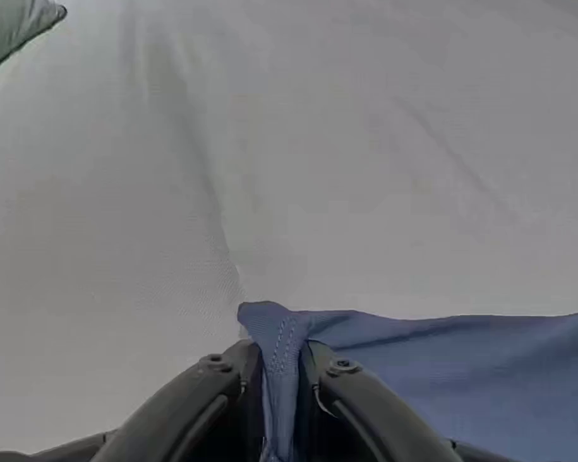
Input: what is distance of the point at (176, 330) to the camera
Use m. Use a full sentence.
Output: From where the picture was taken, the point at (176, 330) is about 0.169 meters away.
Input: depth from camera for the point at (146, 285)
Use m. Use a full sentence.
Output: The camera sees the point at (146, 285) at a depth of 0.181 meters.
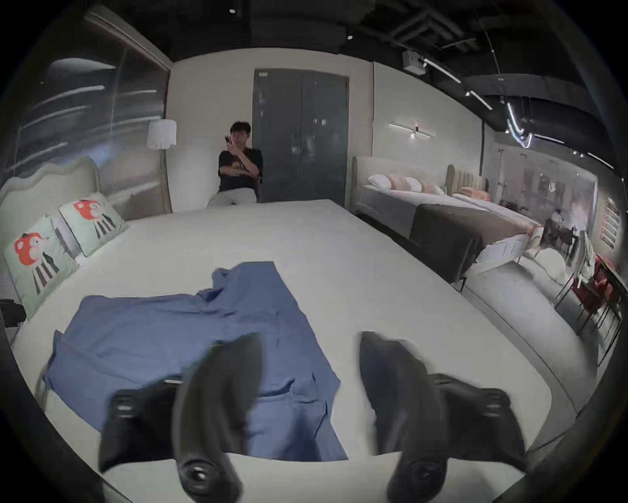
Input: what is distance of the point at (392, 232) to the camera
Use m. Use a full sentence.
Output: From where the picture was taken, the point at (392, 232) is about 2.037 meters away.
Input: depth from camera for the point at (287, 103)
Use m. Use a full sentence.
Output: The camera sees the point at (287, 103) at a depth of 2.126 meters.
